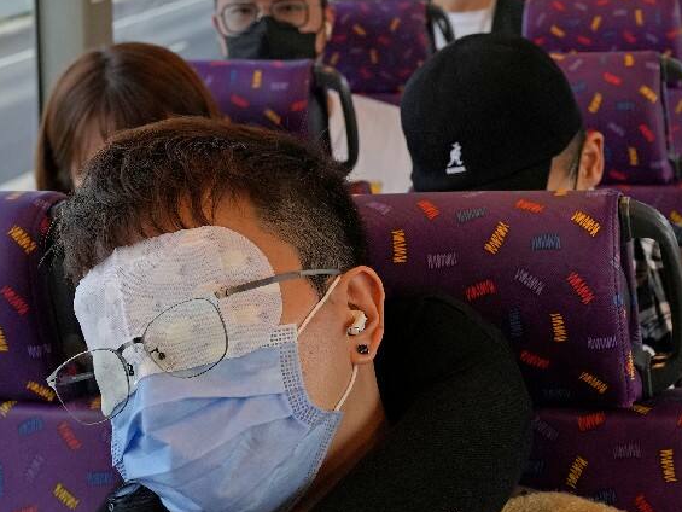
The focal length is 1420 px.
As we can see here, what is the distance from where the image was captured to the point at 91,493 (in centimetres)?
173

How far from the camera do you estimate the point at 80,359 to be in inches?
66.2

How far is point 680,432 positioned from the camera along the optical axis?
1.57 m

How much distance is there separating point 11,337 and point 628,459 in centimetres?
72

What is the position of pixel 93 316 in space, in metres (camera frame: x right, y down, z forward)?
(-0.23, 0.06, 1.36)

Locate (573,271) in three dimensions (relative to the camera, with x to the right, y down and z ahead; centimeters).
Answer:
(25, 2, 153)

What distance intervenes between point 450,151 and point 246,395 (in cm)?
109

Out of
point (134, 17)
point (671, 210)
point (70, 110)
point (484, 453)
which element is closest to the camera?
point (484, 453)

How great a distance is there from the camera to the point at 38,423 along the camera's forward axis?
1740mm

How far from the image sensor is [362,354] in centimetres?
140

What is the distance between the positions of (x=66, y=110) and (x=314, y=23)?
1.53 meters

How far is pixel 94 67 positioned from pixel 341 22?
198 cm

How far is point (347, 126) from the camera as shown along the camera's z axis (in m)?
3.22

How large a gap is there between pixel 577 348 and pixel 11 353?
66cm

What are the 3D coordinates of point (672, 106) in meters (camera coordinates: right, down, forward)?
(0.93, -0.42, 3.92)

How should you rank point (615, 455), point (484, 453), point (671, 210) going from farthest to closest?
1. point (671, 210)
2. point (615, 455)
3. point (484, 453)

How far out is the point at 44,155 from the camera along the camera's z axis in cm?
253

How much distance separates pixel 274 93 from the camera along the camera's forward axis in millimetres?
3102

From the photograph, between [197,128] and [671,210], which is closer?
[197,128]

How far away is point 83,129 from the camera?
2.46 metres

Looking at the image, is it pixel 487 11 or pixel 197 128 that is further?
pixel 487 11

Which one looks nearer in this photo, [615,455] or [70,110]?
[615,455]

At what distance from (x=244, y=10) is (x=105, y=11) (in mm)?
389
